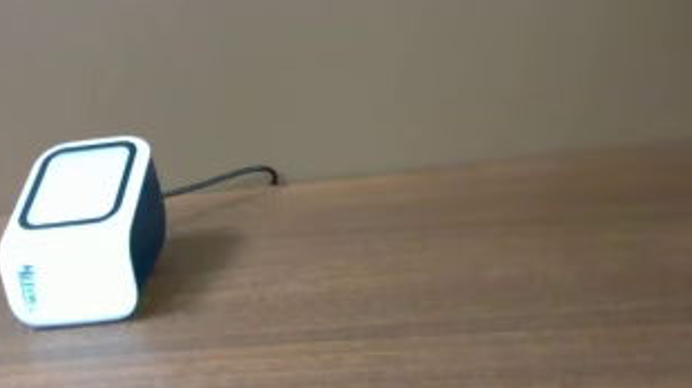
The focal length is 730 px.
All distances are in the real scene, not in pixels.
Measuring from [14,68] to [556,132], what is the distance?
0.46 m

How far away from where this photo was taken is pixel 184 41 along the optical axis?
591 millimetres

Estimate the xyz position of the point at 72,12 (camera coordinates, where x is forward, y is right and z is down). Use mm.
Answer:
(587, -220, -146)

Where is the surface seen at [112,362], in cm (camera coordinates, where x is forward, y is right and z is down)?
(43.8, -14.0, 10.2)

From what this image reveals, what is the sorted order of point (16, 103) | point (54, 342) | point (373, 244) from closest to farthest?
point (54, 342) → point (373, 244) → point (16, 103)

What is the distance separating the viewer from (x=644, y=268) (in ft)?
1.45

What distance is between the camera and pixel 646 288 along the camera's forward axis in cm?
42.3

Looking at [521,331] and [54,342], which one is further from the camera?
[54,342]

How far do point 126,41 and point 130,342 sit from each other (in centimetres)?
26.2

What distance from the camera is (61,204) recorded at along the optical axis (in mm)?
488

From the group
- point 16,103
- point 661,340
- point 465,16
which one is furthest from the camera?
point 16,103

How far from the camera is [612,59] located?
575 millimetres

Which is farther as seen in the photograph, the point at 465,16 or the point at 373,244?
the point at 465,16

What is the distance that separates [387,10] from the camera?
0.57m

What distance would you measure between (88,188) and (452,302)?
25.6 cm

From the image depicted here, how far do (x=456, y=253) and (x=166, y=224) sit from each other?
21.7 centimetres

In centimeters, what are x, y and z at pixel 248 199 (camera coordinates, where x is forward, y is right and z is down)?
(62.1, -8.2, 0.5)

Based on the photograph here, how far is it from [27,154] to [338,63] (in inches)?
11.40

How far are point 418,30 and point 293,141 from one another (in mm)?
142

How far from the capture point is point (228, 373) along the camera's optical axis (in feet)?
1.35

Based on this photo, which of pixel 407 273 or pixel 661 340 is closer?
pixel 661 340

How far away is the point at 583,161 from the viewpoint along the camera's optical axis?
589 millimetres

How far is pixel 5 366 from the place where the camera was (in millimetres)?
450
